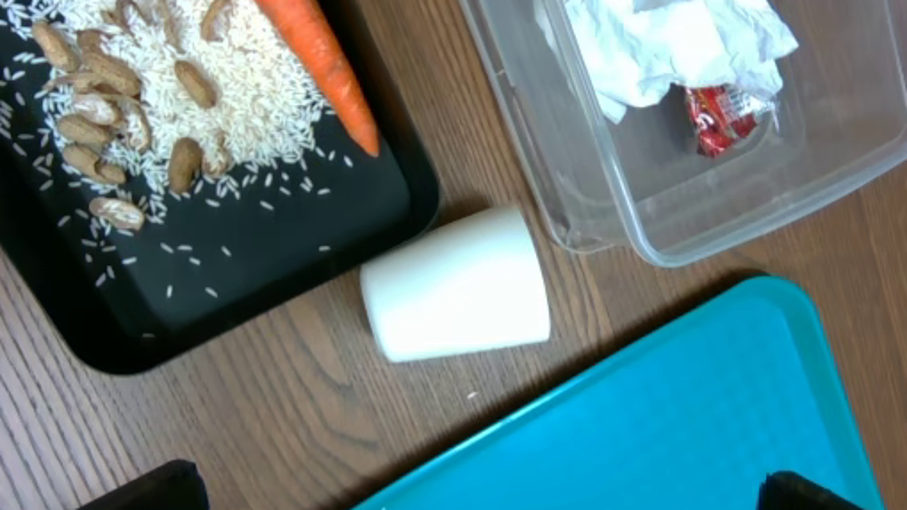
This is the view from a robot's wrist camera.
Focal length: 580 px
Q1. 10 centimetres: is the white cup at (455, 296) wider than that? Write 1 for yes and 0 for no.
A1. 0

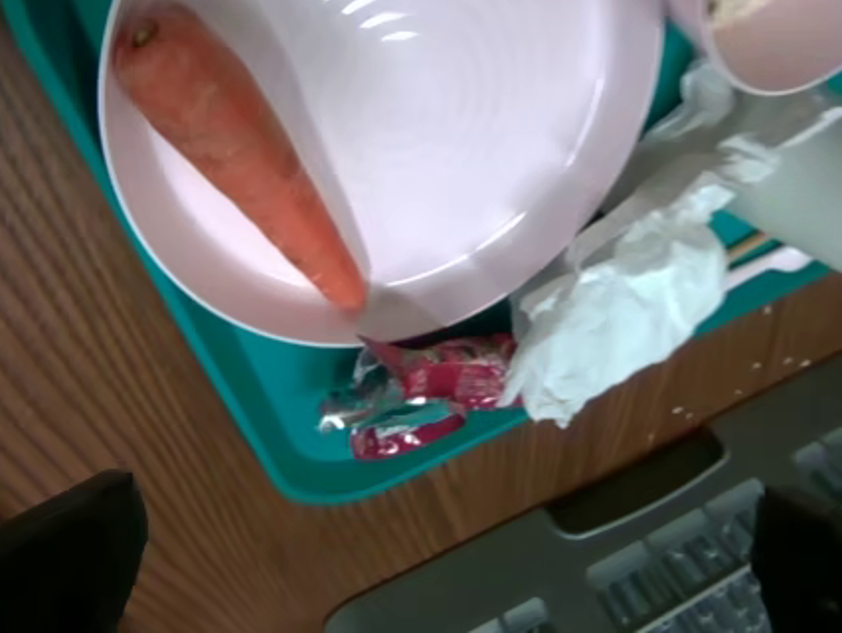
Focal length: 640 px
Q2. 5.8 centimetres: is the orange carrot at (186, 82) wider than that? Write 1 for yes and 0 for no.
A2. 0

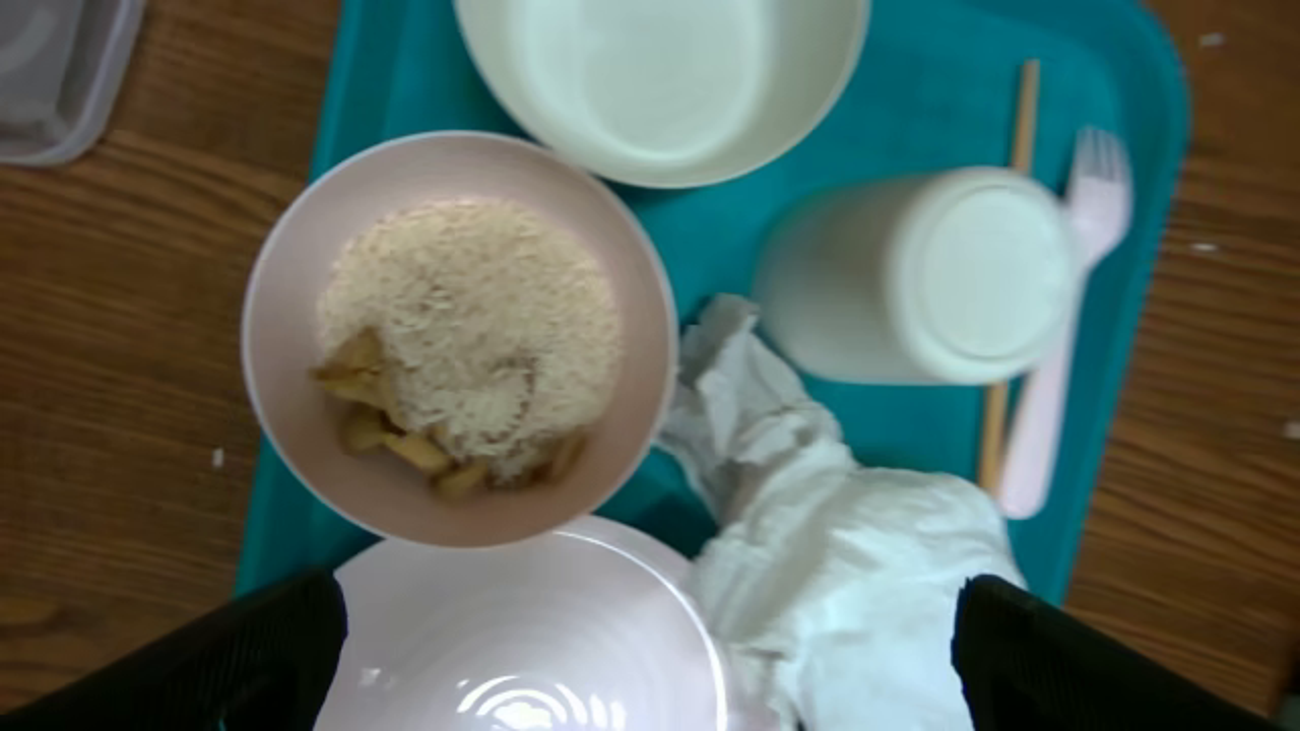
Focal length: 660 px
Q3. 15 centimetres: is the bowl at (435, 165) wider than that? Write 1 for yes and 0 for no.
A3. 0

